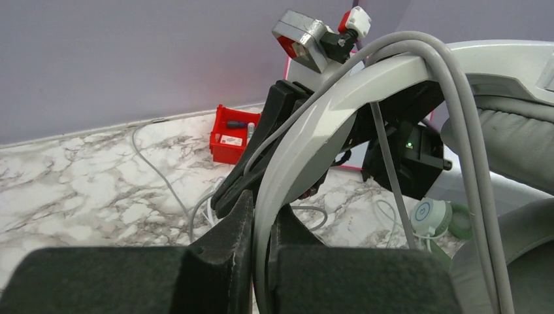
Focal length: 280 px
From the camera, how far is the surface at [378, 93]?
Approximately 98 mm.
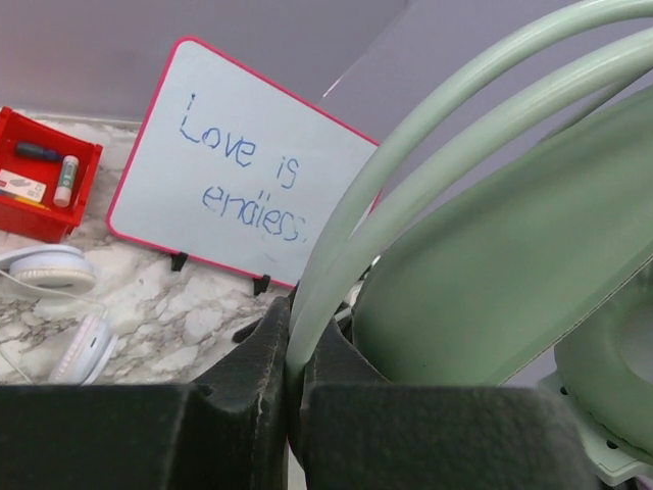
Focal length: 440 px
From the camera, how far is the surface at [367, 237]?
Approximately 88 mm.
